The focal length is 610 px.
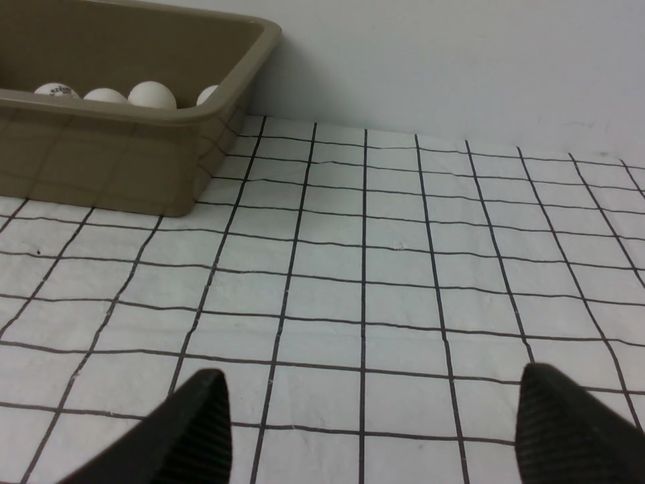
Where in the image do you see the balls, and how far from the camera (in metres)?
[152, 95], 0.530 metres

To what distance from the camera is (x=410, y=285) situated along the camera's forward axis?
1.282ft

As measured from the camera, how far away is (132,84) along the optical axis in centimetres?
57.8

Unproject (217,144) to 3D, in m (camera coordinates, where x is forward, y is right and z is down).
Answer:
(0.468, -0.079, -0.074)

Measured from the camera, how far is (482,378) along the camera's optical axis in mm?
327

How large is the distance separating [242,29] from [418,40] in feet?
0.504

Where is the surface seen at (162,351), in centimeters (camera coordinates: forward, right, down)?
(33.1, -8.6, 5.9)

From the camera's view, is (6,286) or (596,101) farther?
(596,101)

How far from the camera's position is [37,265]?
388mm

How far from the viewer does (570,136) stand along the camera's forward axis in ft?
1.852

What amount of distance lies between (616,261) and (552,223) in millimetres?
57

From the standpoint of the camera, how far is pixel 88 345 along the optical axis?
1.088ft

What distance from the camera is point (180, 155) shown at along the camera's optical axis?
0.397 metres

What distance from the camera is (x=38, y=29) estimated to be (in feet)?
1.843

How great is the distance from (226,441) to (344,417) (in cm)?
19.7

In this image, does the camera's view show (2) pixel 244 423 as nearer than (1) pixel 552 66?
Yes

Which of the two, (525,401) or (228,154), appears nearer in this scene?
(525,401)

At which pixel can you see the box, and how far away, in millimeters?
(80, 154), 406 millimeters

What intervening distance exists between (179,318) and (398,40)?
1.067 ft
